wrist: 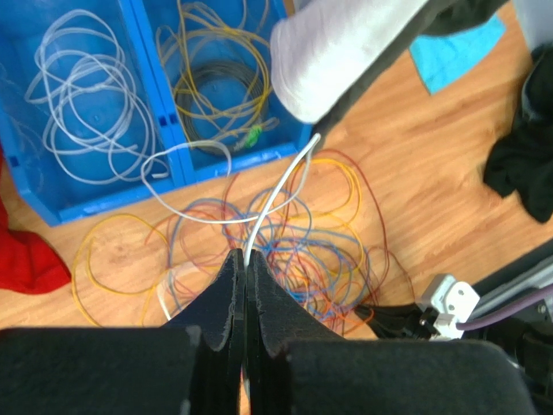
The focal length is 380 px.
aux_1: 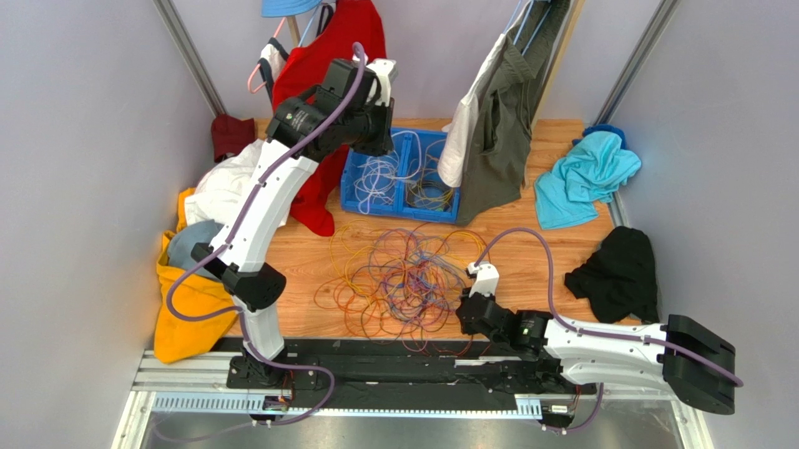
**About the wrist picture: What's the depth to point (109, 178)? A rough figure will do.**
approximately 44 centimetres

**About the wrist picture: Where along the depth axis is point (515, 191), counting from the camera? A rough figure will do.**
approximately 62 centimetres

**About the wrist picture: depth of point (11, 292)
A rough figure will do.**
approximately 42 centimetres

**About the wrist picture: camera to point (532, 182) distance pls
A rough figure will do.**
approximately 60 centimetres

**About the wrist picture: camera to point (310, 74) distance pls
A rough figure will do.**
approximately 28 centimetres

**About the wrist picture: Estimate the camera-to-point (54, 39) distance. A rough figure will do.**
approximately 43 centimetres

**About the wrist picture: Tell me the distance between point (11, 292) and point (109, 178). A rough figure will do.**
approximately 18 centimetres

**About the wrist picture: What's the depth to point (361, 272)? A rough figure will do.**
approximately 54 centimetres

